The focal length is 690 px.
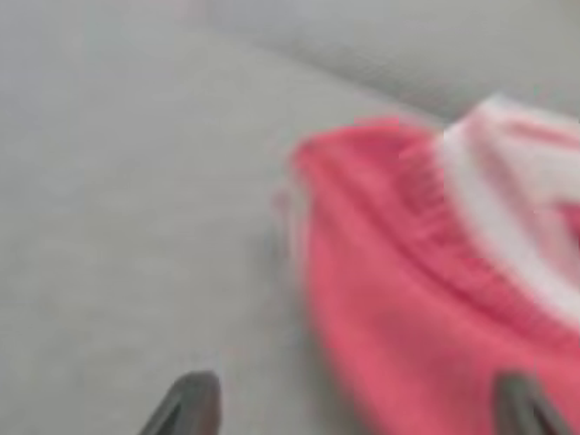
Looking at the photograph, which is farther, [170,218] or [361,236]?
[170,218]

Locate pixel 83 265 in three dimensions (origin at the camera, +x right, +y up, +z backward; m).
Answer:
(-0.050, -0.012, -0.174)

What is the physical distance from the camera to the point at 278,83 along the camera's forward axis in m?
0.311

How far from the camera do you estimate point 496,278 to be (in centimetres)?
15.9

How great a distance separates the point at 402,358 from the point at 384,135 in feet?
0.216

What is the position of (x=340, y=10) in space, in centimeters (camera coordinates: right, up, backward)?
(4.1, 15.9, -56.9)

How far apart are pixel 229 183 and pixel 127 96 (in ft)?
0.166

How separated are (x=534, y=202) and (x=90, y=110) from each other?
143 millimetres

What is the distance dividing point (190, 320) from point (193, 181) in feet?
0.200

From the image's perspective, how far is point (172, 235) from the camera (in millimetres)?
196

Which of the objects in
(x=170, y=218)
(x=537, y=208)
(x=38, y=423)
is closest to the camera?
(x=38, y=423)

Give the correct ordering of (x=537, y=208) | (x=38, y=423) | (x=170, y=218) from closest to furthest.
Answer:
1. (x=38, y=423)
2. (x=537, y=208)
3. (x=170, y=218)

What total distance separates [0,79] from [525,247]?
165 millimetres

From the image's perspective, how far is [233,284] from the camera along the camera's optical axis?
7.44 inches

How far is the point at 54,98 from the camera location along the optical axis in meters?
0.230

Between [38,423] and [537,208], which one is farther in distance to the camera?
[537,208]

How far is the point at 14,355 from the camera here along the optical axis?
146 millimetres

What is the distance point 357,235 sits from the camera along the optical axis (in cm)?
16.9

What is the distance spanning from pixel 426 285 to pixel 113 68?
15.5cm

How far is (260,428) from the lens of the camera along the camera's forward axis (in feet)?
0.501

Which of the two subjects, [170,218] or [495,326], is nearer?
[495,326]

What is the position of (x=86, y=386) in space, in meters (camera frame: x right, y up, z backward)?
(-0.043, -0.036, -0.146)

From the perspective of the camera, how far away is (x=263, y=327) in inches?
7.06
